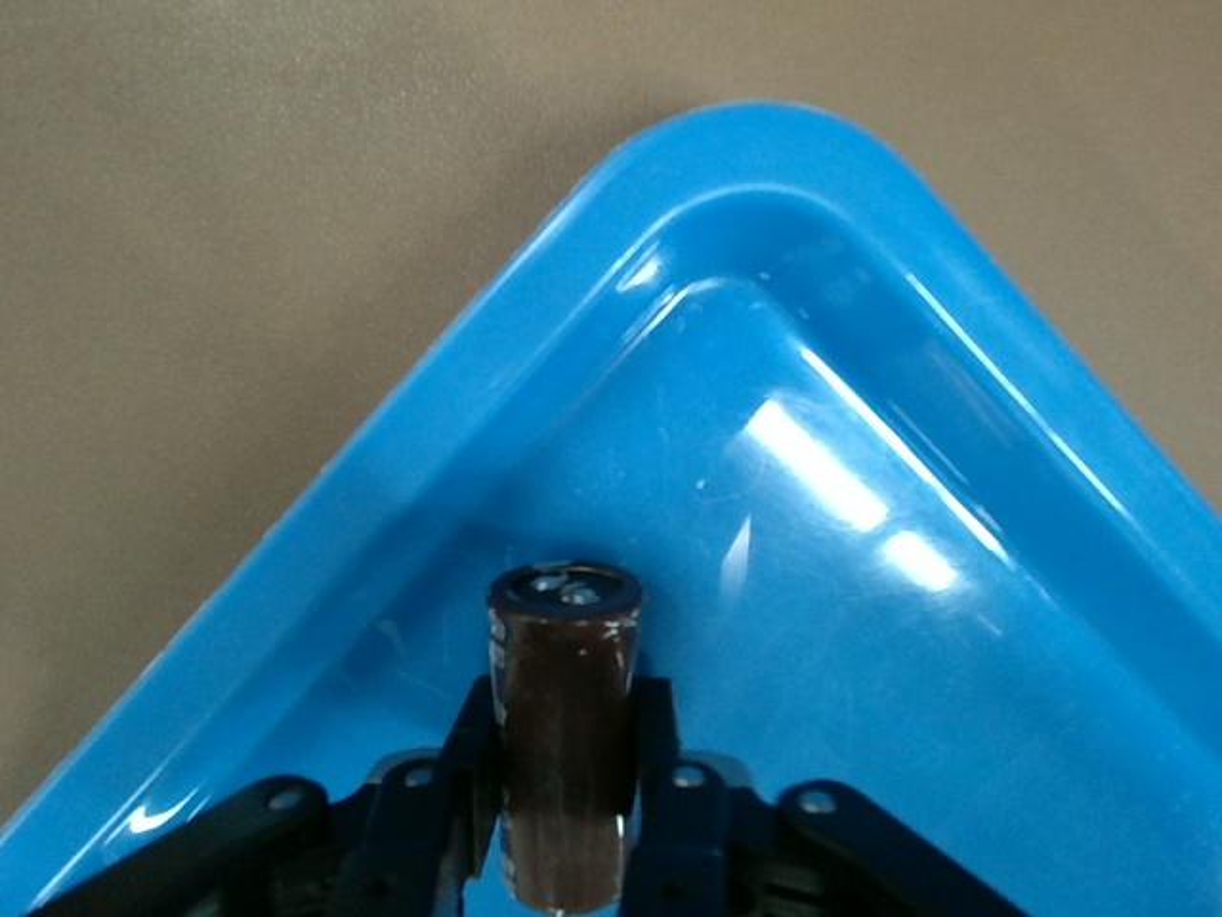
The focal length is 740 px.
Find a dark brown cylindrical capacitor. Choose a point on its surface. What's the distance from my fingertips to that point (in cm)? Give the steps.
Where the fingertips would meet: at (570, 746), depth ≈ 16.4 cm
Dark brown cylindrical capacitor: at (562, 619), depth ≈ 12.7 cm
Ahead = object depth − fingertip depth = 12.7 − 16.4 = -3.7 cm
Right of the fingertips ≈ 0.1 cm
Down from the fingertips ≈ -3.6 cm
Distance = √(ahead² + right² + down²) = √((-3.7)² + 0.1² + (-3.6)²) = 5.2 cm
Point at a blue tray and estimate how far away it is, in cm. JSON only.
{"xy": [753, 383], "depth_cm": 14.7}
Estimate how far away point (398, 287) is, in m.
0.143
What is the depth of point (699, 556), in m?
0.154
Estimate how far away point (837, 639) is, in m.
0.160
